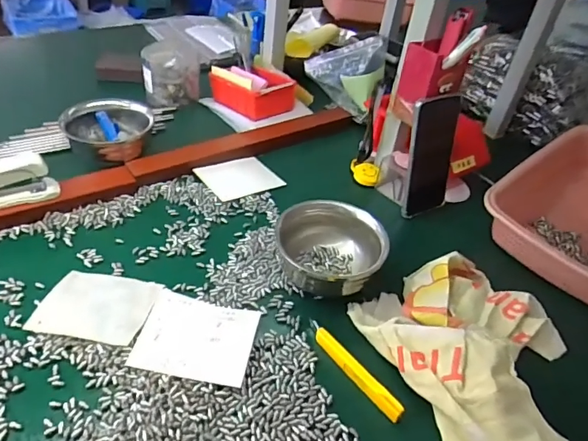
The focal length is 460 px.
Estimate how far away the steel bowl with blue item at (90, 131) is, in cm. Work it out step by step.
Opposite edges: (58, 122), (154, 122)
Actual size ≈ 14.0 cm
Size in pixels = 154 − 58 = 96 px
Distance = focal length × actual size ÷ size in pixels = 460 × 14.0 ÷ 96 = 67.1 cm
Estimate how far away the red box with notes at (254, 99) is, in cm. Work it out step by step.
Opposite edges: (212, 98), (295, 89)
Actual size ≈ 15.0 cm
Size in pixels = √((295 − 212)² + (98 − 89)²) = 83 px
Distance = focal length × actual size ÷ size in pixels = 460 × 15.0 ÷ 83 = 83.1 cm
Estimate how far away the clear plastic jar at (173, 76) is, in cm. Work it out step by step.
Opposite edges: (170, 37), (170, 106)
Actual size ≈ 12.5 cm
Size in pixels = 106 − 37 = 69 px
Distance = focal length × actual size ÷ size in pixels = 460 × 12.5 ÷ 69 = 83.3 cm
